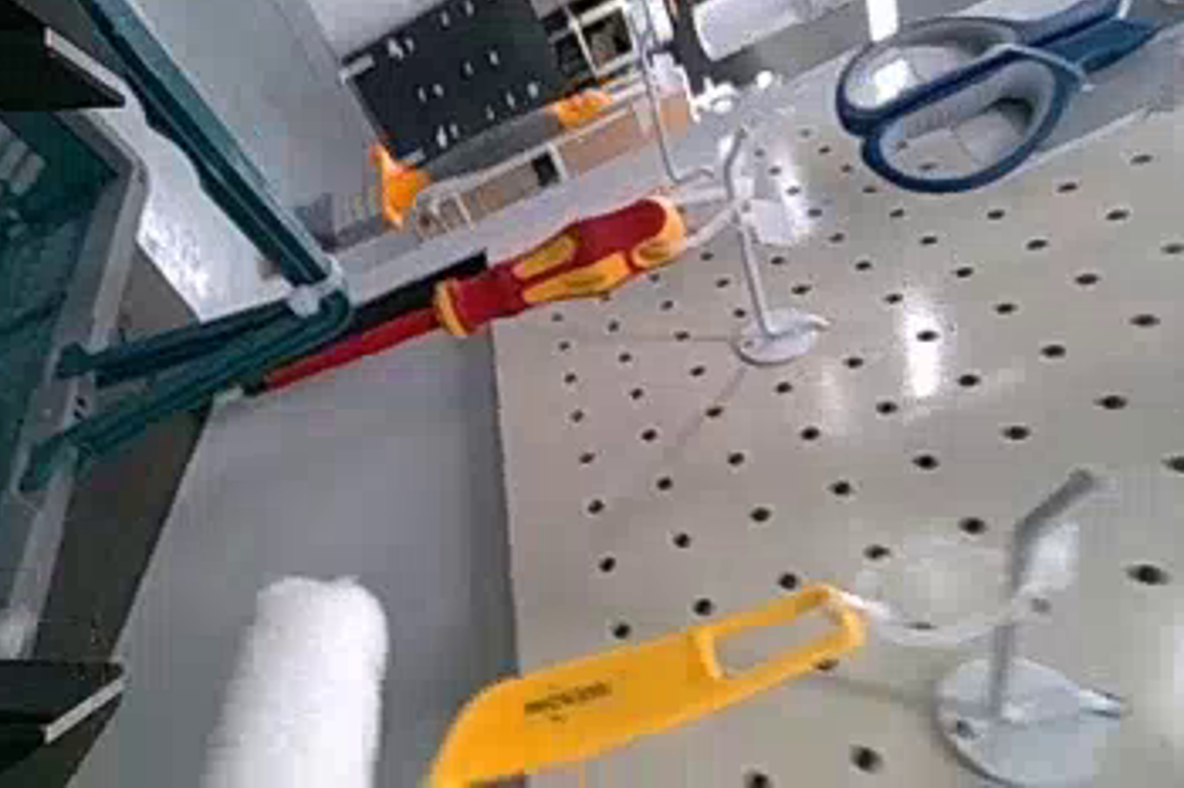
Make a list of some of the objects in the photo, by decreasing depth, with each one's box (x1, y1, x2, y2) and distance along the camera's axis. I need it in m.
1. yellow plastic tool: [369, 142, 433, 230]; 0.448 m
2. yellow plastic tool: [548, 88, 612, 129]; 0.416 m
3. metal pegboard hook: [721, 125, 829, 365]; 0.322 m
4. metal pegboard hook: [937, 470, 1126, 788]; 0.184 m
5. white cylindrical roll: [203, 578, 389, 788]; 0.176 m
6. yellow plastic tool: [430, 585, 866, 788]; 0.164 m

